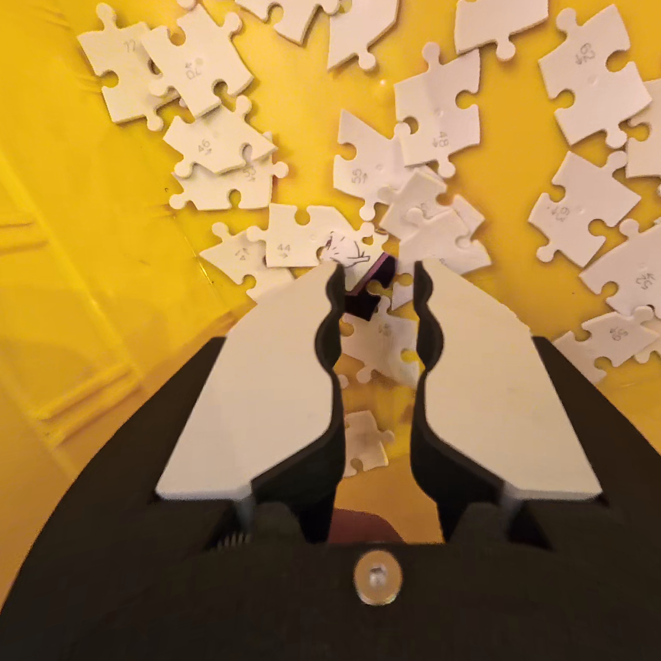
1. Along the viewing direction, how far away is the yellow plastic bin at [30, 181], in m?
It's about 0.118 metres away.
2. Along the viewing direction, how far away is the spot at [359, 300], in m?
It's about 0.149 metres away.
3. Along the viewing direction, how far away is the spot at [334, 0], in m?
It's about 0.116 metres away.
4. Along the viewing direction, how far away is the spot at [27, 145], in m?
It's about 0.120 metres away.
